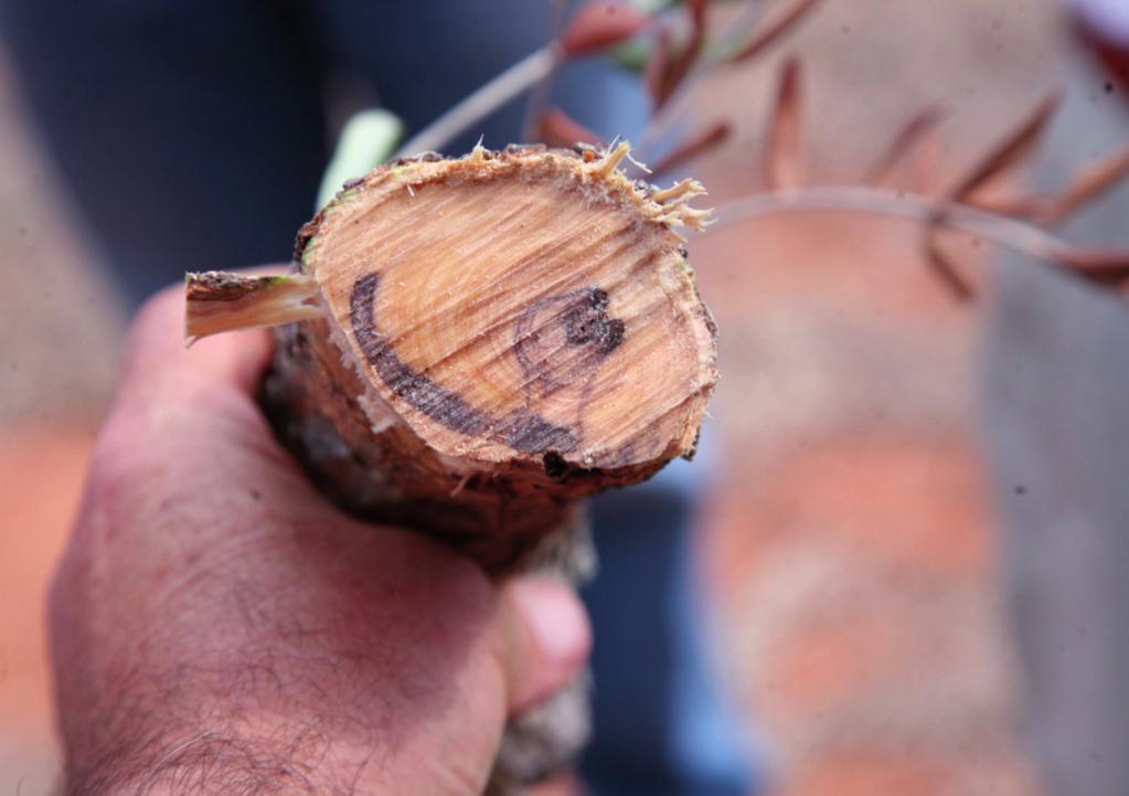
Report the depth value at the cut log. (in inches)
=> 11.0 in.
What's the spatial distance between the cut log at (486,339) and the thin twig at (901,209) (inches)?
=> 6.1 in.
distance camera the thin twig at (901,209)
(in inches)
=> 15.6 in.
How far is the small side branch at (246,301) away from point (180,554) (inches)?
=> 2.5 in.
